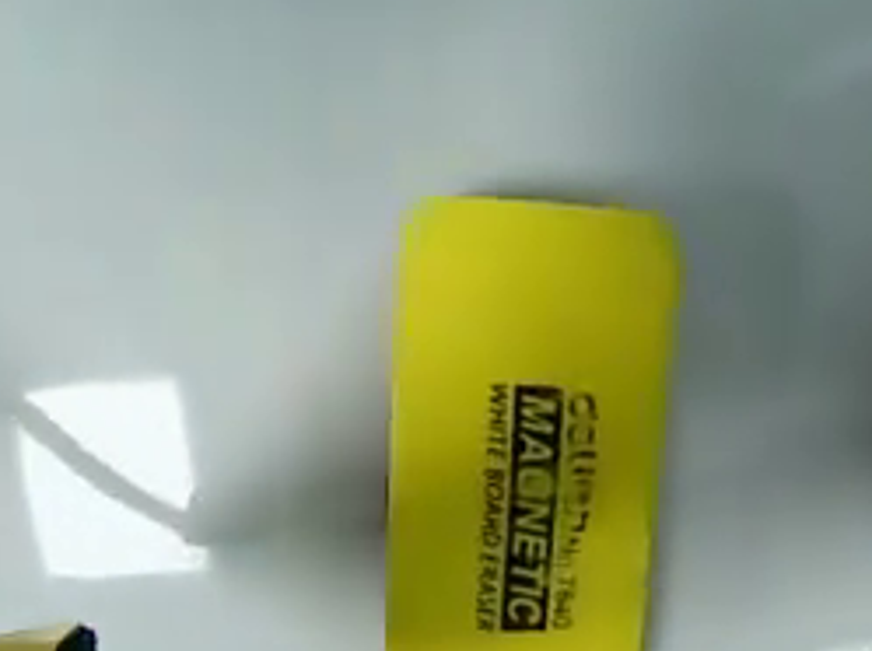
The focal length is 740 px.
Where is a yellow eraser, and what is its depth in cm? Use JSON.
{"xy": [534, 306], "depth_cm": 12.6}
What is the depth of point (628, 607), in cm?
12.9
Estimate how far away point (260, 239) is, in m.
0.146
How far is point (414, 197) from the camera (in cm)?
15.0
